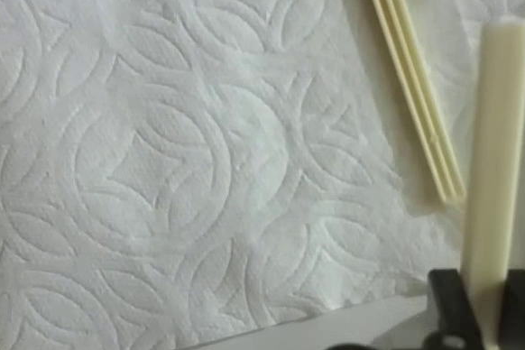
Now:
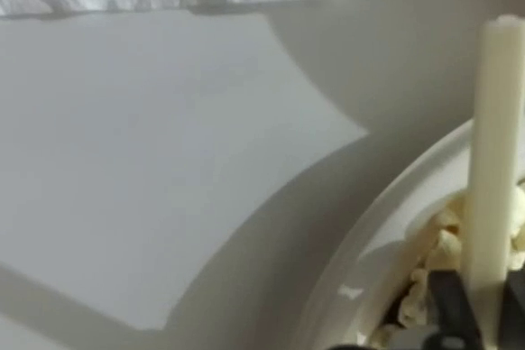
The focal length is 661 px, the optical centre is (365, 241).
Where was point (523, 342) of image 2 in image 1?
on the gripper
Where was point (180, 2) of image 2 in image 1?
[395, 291]
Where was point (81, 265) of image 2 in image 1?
out of view
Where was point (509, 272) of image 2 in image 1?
on the gripper
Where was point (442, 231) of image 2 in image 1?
out of view
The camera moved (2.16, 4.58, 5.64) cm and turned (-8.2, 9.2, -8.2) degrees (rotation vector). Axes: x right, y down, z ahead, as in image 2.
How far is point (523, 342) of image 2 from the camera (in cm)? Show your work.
In image 1: it moves with the camera, so can't triangulate
Depth by eye ~ 14.5 cm
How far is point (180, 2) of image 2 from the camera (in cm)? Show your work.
In image 1: (395, 291)
Lens distortion: small
Without the rotation = (395, 291) rotated by (8.2, -9.2, 8.2) degrees = (288, 193)
Disparity in y = 193 - 2 = 191 px
Pixels from centre = 193 - 241 = -48 px
Depth = (focal length * move down - pixels from centre * move ahead) / disparity = (661 * 4.58 - (-48) * 5.64) / 191 = (3027.38 - (-270.72)) / 191 = 3298.1 / 191 = 17.3 cm
